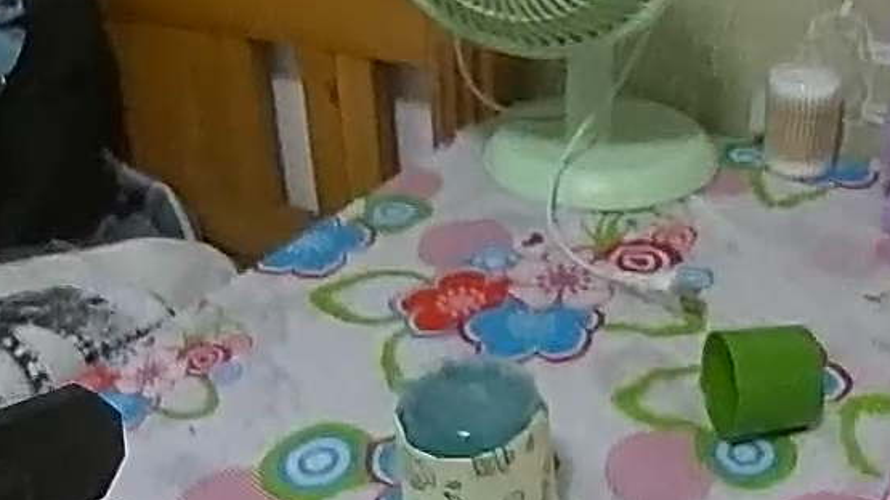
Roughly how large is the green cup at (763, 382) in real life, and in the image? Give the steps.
Real size: about 5.2 cm
Opposite edges: (758, 327), (769, 435)
Apparent size = sqrt((769 - 758)^2 + (435 - 327)^2) = 109 px
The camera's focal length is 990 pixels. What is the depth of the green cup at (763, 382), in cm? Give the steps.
Depth = focal length * real size / apparent size = 990 * 5.2 / 109 = 47.2 cm
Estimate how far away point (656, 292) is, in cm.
58.4
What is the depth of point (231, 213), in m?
1.111
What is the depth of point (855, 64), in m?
0.723
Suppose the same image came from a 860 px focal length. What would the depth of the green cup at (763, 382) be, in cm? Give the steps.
Depth = focal length * real size / apparent size = 860 * 5.2 / 109 = 41.0 cm
